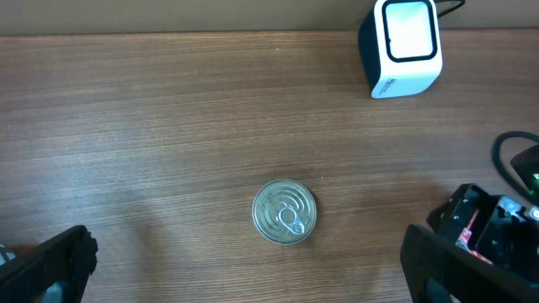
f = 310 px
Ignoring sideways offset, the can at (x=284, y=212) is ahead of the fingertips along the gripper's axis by 211mm.
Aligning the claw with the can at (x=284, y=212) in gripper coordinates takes 42mm to the right and 170mm down.
